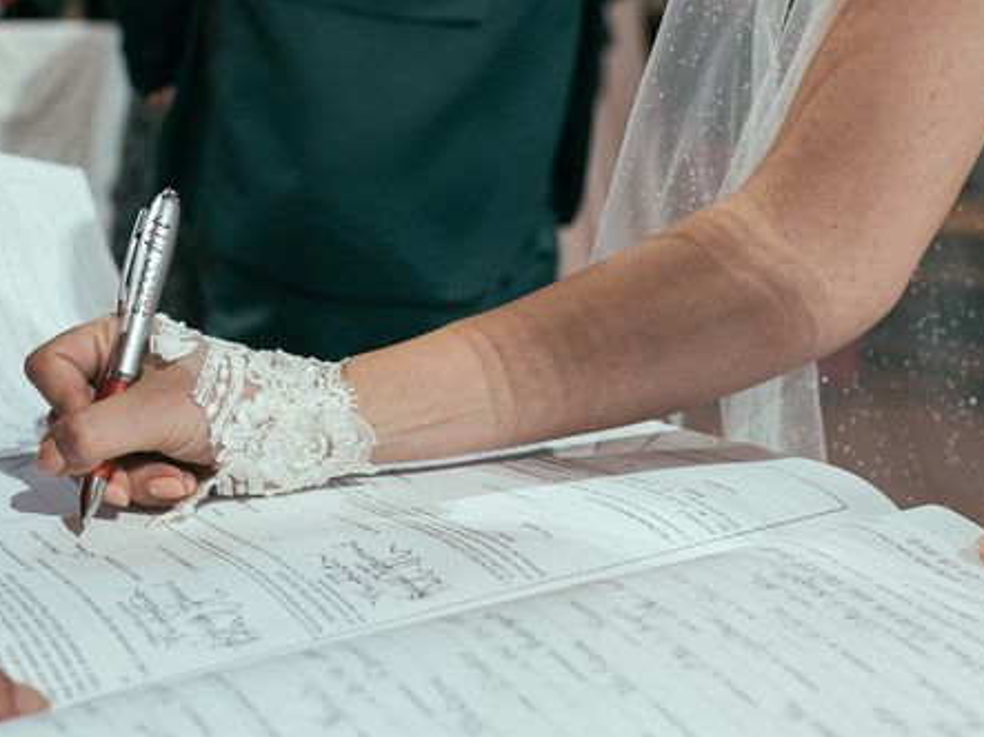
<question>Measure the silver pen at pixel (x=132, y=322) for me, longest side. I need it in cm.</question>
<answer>13.2 centimetres</answer>
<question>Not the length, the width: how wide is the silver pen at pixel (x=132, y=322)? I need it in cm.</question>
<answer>1.2 centimetres</answer>
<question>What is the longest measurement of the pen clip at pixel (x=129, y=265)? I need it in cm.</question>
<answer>4.3 centimetres</answer>
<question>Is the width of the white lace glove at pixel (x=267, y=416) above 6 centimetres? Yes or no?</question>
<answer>Yes</answer>
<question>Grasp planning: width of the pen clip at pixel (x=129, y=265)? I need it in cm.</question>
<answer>0.5 centimetres</answer>
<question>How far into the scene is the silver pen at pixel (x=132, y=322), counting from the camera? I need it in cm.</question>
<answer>88.1 centimetres</answer>
